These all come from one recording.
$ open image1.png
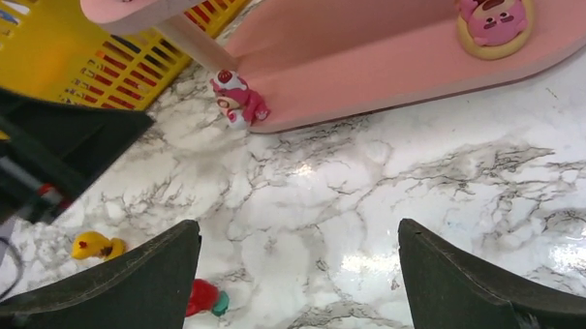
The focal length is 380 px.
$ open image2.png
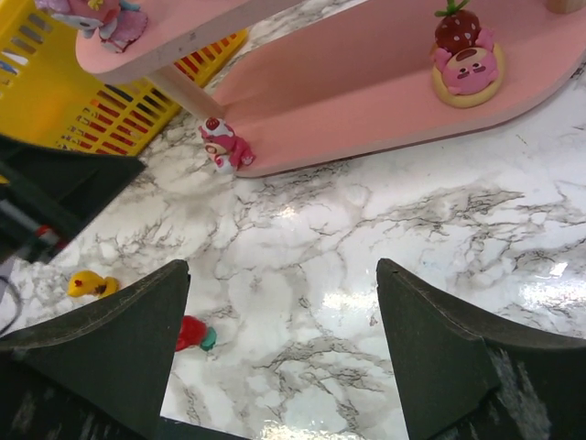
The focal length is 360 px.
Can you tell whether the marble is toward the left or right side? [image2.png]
Right.
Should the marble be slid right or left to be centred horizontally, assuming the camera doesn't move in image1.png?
Left.
